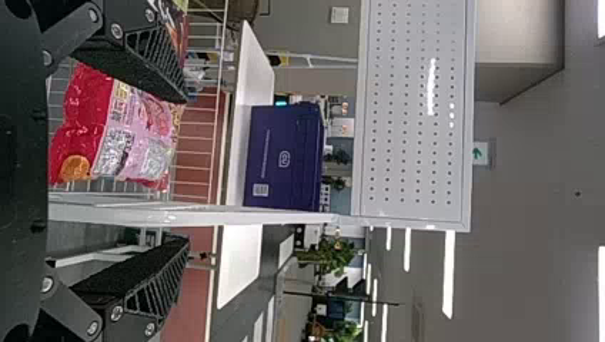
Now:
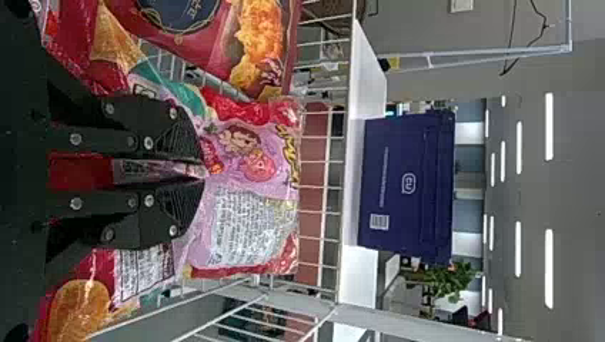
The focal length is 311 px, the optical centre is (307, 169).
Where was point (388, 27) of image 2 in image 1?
[280, 27]
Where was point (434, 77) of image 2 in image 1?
[316, 75]
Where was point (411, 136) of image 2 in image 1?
[287, 121]
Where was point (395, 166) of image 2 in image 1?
[274, 145]
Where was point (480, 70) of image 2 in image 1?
[351, 74]
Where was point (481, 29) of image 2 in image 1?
[352, 40]
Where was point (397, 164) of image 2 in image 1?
[276, 144]
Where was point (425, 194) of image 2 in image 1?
[296, 167]
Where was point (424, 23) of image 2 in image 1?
[309, 28]
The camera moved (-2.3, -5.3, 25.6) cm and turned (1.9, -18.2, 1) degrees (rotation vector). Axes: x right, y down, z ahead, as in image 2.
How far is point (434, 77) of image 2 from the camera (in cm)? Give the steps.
In image 1: (316, 75)
Lens distortion: small
Corrected for the turn = (316, 75) rotated by (-1.9, 18.2, -1) degrees = (417, 80)
Shift in x = 417 - 434 = -17 px
Pixels from centre = 417 - 307 = 110 px
Depth = (focal length · move right - pixels from centre · move ahead) / shift = (311 · (-2.3) - 110 · 25.6) / (-17) = (-715.3 - 2816) / (-17) = -3531.3 / (-17) = 207.7 cm
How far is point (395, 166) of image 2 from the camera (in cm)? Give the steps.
In image 1: (274, 145)
Lens distortion: small
Corrected for the turn = (274, 145) rotated by (-1.9, 18.2, -1) degrees = (374, 155)
Shift in x = 374 - 395 = -21 px
Pixels from centre = 374 - 307 = 67 px
Depth = (focal length · move right - pixels from centre · move ahead) / shift = (311 · (-2.3) - 67 · 25.6) / (-21) = (-715.3 - 1715.2) / (-21) = -2430.5 / (-21) = 115.7 cm
